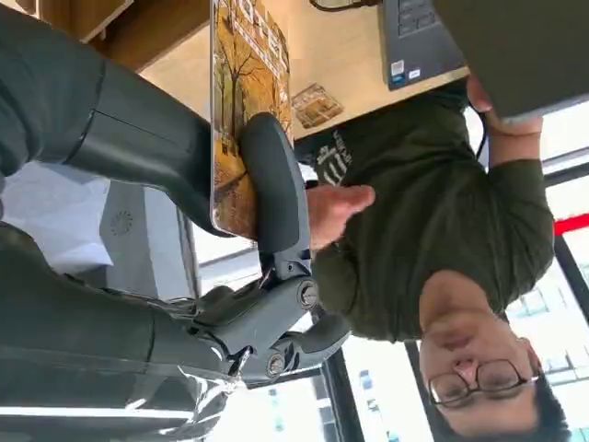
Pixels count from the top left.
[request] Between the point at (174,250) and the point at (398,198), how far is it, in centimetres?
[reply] 89.9 cm
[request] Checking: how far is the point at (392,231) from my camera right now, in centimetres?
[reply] 80.1 cm
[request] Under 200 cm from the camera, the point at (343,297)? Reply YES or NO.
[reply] YES
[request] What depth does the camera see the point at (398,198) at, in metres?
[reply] 0.818 m
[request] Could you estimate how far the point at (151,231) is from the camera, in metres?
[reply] 1.296 m
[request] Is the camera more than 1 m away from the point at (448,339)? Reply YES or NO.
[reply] NO
